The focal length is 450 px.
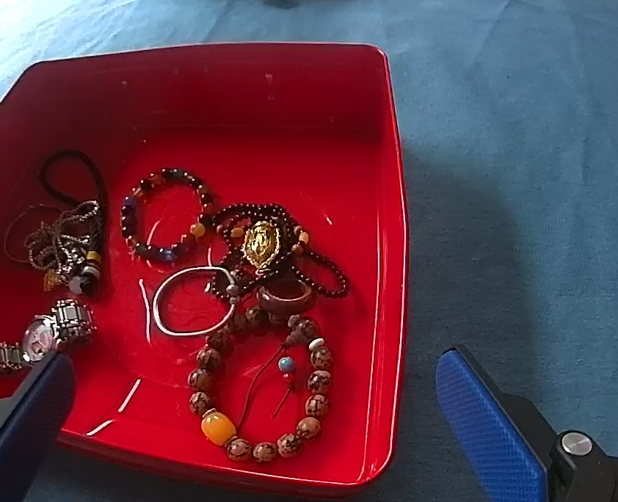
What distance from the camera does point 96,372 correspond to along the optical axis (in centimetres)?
20.9

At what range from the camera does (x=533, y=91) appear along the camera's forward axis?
1.061 feet

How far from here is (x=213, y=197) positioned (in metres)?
0.271

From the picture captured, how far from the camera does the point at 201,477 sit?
0.158m

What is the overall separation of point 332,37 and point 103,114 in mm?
207

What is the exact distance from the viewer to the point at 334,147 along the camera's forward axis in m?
0.292

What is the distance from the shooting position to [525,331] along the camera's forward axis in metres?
0.218

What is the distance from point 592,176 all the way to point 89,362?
0.343 m

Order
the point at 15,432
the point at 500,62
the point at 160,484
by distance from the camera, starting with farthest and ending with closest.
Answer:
the point at 500,62 > the point at 160,484 > the point at 15,432

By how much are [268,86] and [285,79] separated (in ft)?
0.040

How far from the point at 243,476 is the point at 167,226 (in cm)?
17.0

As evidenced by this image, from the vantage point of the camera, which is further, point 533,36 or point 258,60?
point 533,36

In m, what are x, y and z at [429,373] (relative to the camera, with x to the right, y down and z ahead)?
(0.060, 0.060, 0.209)

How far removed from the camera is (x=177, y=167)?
11.26 inches

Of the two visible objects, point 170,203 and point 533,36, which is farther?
point 533,36

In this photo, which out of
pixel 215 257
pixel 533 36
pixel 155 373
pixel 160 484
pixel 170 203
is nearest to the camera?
pixel 160 484

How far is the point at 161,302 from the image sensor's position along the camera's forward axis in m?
0.232

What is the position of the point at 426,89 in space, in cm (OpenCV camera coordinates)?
(9.3, -12.1, 32.2)

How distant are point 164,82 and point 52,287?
0.492 ft

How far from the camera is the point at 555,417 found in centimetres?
19.3

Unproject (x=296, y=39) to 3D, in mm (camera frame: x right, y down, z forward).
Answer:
(-8, -184, 363)

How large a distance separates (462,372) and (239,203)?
0.196 m

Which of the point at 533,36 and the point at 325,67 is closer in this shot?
the point at 325,67
